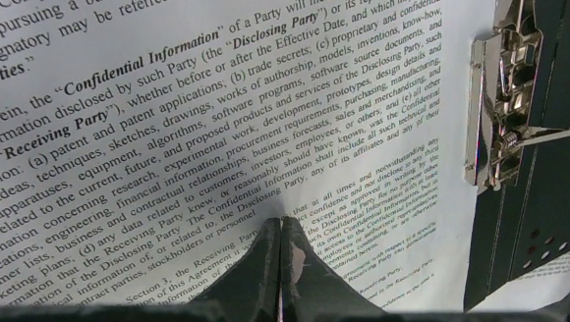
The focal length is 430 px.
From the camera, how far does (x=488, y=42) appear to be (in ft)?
0.514

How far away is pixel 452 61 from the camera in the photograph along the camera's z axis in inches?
6.15

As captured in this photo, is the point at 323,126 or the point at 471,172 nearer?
the point at 323,126

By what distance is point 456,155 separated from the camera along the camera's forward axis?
183 mm

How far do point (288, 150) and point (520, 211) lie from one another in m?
0.167

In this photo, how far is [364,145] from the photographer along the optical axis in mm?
154

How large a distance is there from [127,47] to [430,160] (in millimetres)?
126

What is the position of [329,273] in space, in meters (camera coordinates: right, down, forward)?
(0.010, 0.025, 0.093)

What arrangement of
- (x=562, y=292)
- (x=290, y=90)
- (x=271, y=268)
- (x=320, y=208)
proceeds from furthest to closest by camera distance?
(x=562, y=292) > (x=320, y=208) > (x=290, y=90) > (x=271, y=268)

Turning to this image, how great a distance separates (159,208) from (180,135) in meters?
0.024

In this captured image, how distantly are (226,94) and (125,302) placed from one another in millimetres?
75

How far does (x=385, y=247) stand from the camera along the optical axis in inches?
7.44

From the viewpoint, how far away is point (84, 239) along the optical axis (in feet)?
0.387

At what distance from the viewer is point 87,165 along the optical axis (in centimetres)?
11.0

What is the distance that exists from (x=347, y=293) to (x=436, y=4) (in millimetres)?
104

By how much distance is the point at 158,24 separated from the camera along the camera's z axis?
103 millimetres

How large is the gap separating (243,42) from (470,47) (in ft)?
0.299

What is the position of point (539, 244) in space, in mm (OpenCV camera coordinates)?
(161, 54, 266)

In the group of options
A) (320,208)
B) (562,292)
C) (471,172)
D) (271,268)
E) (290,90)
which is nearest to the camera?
(271,268)

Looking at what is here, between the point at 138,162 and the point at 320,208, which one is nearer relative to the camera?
the point at 138,162

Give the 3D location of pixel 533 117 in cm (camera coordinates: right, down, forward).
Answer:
(11.7, -2.0, 19.9)

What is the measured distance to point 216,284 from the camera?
8.8 centimetres

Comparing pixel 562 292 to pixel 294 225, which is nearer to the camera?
pixel 294 225
